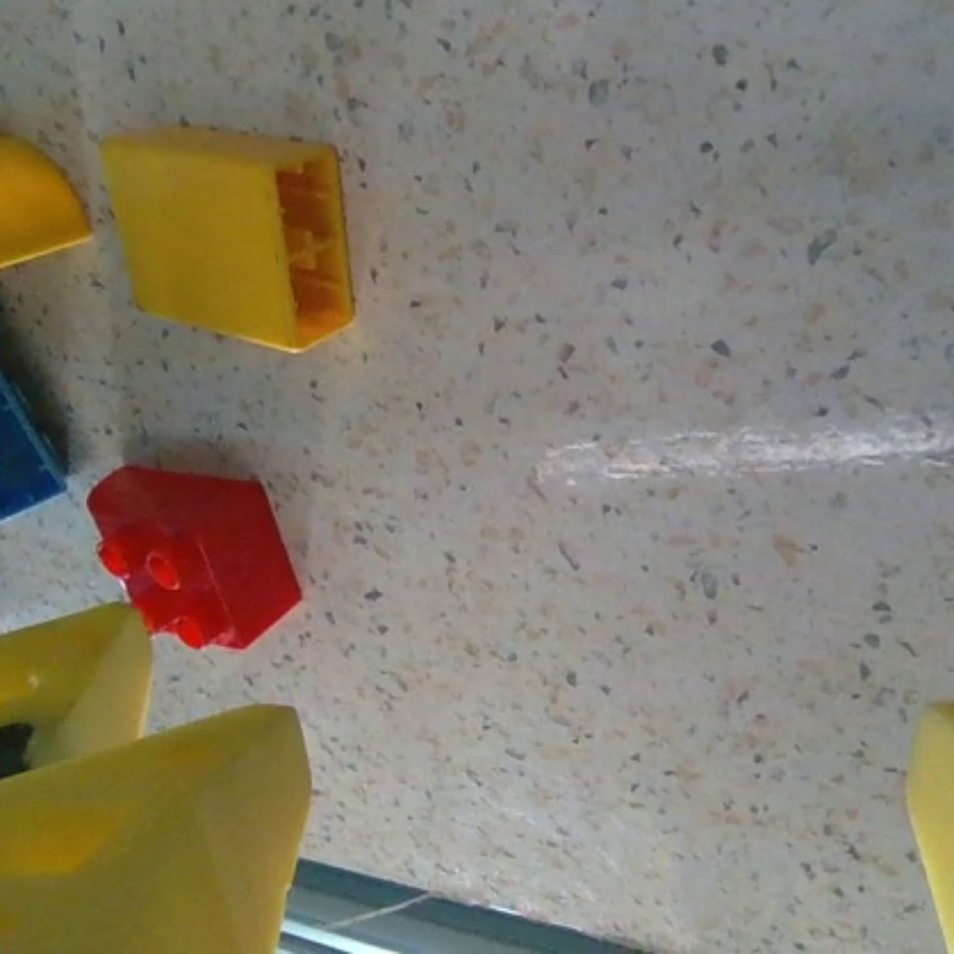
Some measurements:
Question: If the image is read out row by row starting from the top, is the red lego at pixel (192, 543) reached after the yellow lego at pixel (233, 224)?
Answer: yes

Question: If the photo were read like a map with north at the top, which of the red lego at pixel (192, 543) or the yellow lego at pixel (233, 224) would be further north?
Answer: the yellow lego

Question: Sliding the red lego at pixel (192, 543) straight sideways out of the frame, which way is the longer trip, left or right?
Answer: right

